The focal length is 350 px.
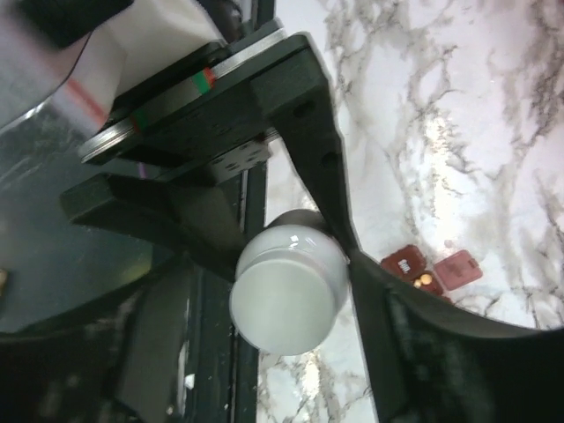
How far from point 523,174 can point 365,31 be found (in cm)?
24.6

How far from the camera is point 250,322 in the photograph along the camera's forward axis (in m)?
0.13

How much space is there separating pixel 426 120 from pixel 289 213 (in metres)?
0.27

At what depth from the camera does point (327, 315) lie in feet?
0.40

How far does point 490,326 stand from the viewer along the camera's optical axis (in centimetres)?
6.8

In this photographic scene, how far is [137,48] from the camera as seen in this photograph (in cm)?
8.7

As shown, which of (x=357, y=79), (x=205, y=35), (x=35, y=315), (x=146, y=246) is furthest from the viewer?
(x=35, y=315)

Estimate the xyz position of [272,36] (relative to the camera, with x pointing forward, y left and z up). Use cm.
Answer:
(10.3, 0.3, 5.3)

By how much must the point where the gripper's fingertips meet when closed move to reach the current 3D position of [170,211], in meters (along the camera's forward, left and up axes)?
(-0.011, 0.039, 0.021)

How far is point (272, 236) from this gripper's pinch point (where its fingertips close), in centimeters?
1.0

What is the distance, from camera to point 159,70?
4.03 inches

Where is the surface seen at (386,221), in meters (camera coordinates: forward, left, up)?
(0.376, -0.111, -0.009)

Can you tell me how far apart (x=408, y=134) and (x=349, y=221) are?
26.7 centimetres

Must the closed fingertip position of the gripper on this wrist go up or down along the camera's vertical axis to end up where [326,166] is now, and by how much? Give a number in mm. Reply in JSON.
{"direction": "up", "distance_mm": 38}

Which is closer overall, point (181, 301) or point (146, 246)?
point (181, 301)

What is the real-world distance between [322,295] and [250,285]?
0.085 feet

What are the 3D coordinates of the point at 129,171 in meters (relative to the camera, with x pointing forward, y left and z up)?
(0.497, 0.223, 0.061)

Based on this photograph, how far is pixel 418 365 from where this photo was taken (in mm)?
76

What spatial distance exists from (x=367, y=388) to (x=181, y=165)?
0.31 m

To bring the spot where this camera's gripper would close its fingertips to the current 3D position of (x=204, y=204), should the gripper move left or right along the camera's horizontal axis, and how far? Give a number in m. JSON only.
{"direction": "left", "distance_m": 0.034}

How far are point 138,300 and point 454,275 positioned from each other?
11.85 inches

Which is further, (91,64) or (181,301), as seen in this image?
(181,301)

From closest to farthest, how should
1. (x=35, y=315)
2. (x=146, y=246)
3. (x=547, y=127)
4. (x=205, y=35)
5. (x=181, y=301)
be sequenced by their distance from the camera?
(x=205, y=35), (x=181, y=301), (x=547, y=127), (x=146, y=246), (x=35, y=315)

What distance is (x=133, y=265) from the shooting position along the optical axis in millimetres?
472

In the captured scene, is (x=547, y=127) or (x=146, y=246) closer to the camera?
(x=547, y=127)

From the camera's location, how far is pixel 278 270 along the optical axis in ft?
0.40

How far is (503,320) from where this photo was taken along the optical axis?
326mm
